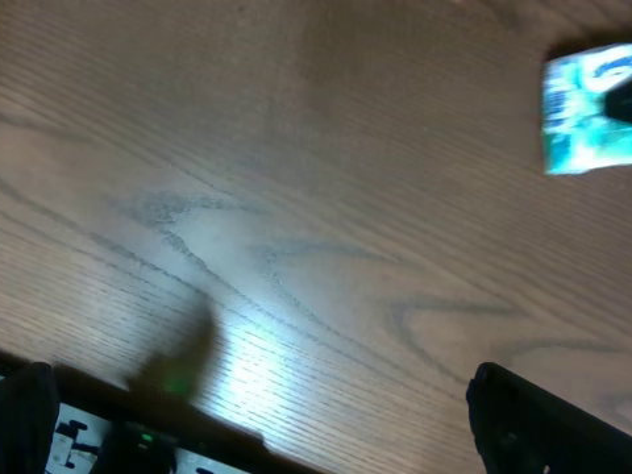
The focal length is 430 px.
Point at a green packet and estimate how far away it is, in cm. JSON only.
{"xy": [590, 142], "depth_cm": 28.4}
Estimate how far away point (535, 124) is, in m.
0.309
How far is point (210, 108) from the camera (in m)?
0.319
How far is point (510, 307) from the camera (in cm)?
33.9
